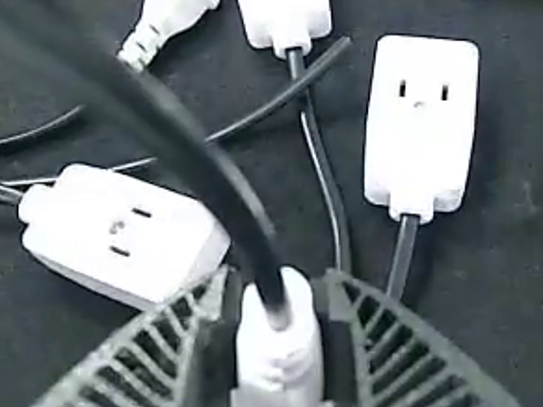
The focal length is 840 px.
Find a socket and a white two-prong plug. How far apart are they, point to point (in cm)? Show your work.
Socket: at (421, 116), depth: about 23.4 cm
White two-prong plug: at (274, 385), depth: about 11.8 cm
Offset across the image: about 5.6 cm
Depth offset = 23.4 - 11.8 = 11.6 cm
Straight-line distance = sqrt(offset across the image^2 + depth offset^2) = sqrt(5.6^2 + 11.6^2) = 12.9 cm
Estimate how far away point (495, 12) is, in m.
0.27
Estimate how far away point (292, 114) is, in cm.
26.0
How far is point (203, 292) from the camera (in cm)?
12.4
